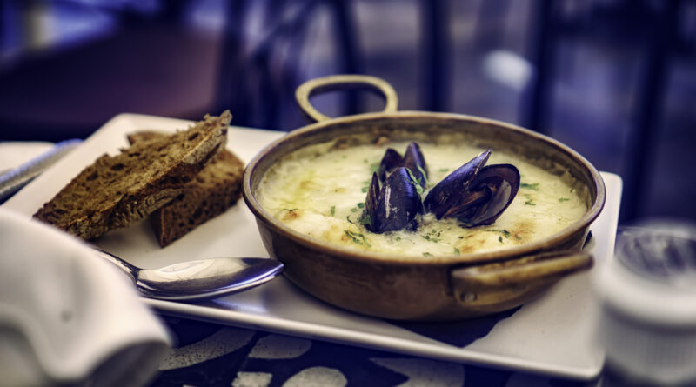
1. How far is the copper pan from where the picture was taken? Use centimeters. Answer in JSON.
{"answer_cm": 37.8}
2. How far back from the lens is the bread crust @ (135,179)? Use centimeters. Answer in JSON.
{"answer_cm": 47.2}
3. What distance separates the metal spoon from the camera? Use centimeters. Answer in JSON.
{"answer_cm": 42.0}
4. In this picture, how far from the camera is the point at (423,295)? Use centimeters. Answer in JSON.
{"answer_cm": 38.6}
5. Let me know the depth of the black mussel shell @ (474,192). Use centimeters. Answer in JSON.
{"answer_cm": 44.2}
6. Which sits in front relative to the camera, the point at (535,319) or the point at (324,126)? Answer in JSON.
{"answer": "point at (535,319)"}
